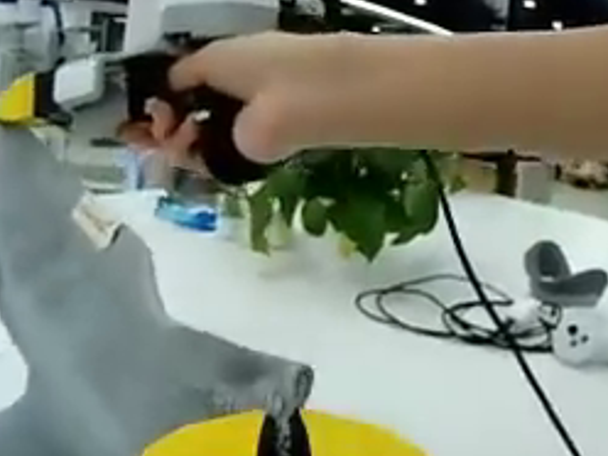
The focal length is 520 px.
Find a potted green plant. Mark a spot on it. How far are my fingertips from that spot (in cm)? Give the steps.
Where the fingertips would meet: pixel (295, 379), depth ≈ 12.4 cm
Potted green plant: pixel (366, 194), depth ≈ 77.9 cm
Forward = object depth − fingertip depth = 77.9 − 12.4 = 65.5 cm
Right of the fingertips ≈ 9.4 cm
Down from the fingertips ≈ -2.6 cm
Straight-line distance = √(forward² + right² + down²) = √(65.5² + 9.4² + (-2.6)²) = 66.2 cm
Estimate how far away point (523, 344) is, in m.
0.64
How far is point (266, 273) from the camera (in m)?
0.84
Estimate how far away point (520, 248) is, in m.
1.16
